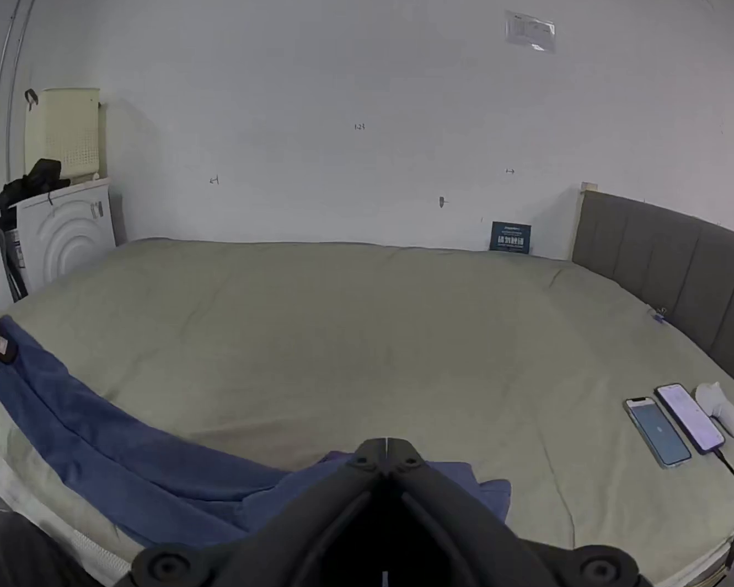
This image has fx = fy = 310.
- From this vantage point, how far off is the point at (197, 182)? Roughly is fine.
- I'd say 1.22 metres.
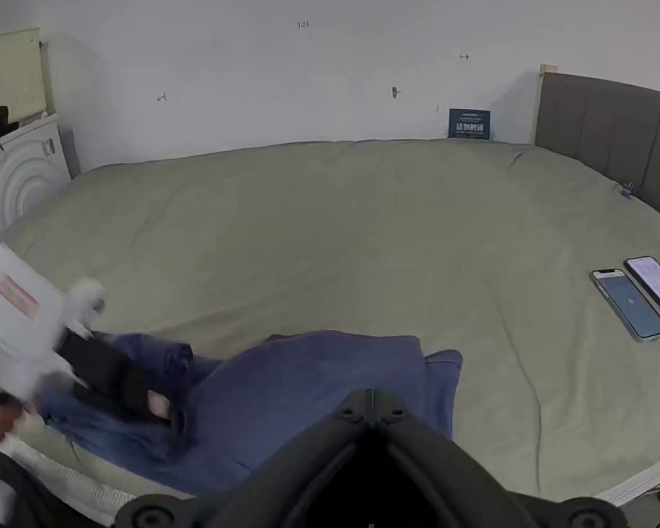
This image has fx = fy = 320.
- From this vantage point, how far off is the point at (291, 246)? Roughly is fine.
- I'd say 0.49 metres.
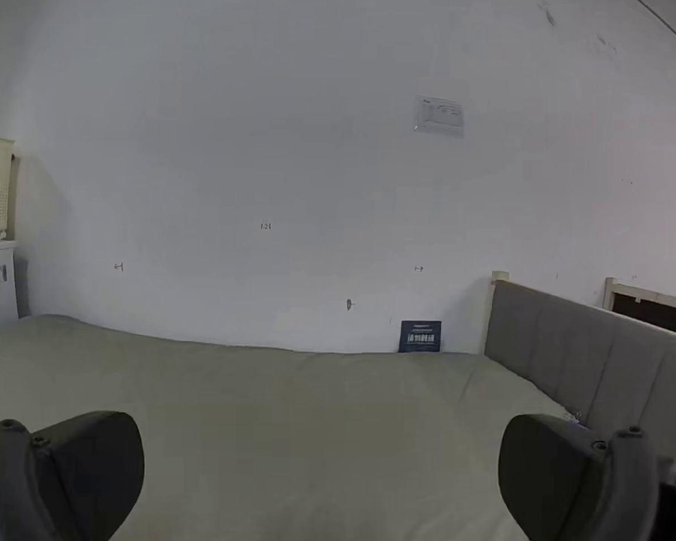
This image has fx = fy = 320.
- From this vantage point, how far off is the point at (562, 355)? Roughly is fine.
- I'd say 0.73 metres.
